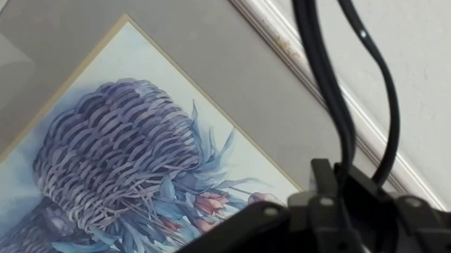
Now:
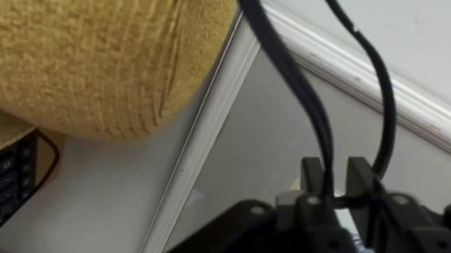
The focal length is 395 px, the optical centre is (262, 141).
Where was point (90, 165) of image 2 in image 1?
out of view
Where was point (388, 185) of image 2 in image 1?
[199, 43]
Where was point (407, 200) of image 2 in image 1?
on the gripper
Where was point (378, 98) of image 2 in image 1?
out of view
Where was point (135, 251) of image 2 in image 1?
out of view
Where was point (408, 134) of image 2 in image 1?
out of view
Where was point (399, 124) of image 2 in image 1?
out of view
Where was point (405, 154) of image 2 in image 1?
[218, 15]
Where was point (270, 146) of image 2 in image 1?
out of view
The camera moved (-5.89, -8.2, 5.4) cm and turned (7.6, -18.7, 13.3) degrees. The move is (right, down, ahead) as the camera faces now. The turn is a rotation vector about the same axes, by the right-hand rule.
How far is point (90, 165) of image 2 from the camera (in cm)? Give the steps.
Match in image 1: out of view, so can't triangulate
Depth: about 46.2 cm
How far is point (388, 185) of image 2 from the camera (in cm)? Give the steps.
Match in image 1: (199, 43)
Lens distortion: small
Corrected for the turn = (199, 43) rotated by (-7.6, 18.7, -13.3) degrees = (314, 99)
Parallax in y = 99 - 185 = -86 px
Pixels from centre = 99 - 141 = -42 px
Depth = (focal length * move down - pixels from centre * move ahead) / parallax = (395 * (-8.2) - (-42) * 5.4) / (-86) = (-3239 - (-226.8)) / (-86) = -3012.2 / (-86) = 35.0 cm
